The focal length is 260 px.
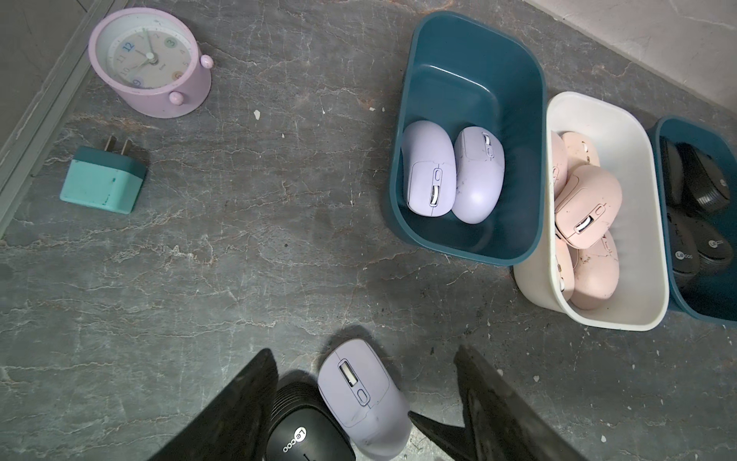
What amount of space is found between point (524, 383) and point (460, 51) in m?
0.378

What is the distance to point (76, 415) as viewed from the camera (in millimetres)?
206

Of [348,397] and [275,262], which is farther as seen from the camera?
[275,262]

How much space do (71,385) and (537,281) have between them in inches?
16.86

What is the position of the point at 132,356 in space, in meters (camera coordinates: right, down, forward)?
(-0.202, 0.109, 0.221)

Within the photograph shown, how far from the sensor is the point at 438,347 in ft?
0.925

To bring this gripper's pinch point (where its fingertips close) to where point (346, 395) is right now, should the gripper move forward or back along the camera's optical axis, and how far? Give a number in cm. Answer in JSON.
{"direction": "forward", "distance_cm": 13.0}

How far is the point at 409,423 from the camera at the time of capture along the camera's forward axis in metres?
0.236

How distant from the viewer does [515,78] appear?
32.1cm

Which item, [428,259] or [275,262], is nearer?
[275,262]

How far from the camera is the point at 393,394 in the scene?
234 mm

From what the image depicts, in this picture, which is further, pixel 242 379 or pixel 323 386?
pixel 323 386

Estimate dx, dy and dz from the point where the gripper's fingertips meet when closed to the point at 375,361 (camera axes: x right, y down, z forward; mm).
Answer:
(7, 72, 144)

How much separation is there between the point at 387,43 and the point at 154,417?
43.9 cm

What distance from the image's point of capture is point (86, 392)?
210 millimetres

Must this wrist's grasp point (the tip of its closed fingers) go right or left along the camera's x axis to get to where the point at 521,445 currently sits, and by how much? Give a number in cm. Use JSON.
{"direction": "right", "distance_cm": 3.4}

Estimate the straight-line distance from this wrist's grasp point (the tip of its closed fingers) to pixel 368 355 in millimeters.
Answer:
159

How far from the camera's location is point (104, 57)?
231mm

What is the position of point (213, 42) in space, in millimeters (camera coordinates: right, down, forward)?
(-170, -183, 284)

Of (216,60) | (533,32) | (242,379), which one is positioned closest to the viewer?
(242,379)

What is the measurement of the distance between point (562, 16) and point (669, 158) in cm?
28.8

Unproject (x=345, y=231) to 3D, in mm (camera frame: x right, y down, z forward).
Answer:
(-24, 11, 281)

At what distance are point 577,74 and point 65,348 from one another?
2.278 ft

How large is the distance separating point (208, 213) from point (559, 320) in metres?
0.423

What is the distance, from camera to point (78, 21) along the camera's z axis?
28.3 cm

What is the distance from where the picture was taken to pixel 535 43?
40.0 centimetres

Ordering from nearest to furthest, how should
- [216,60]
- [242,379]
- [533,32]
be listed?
[242,379]
[216,60]
[533,32]
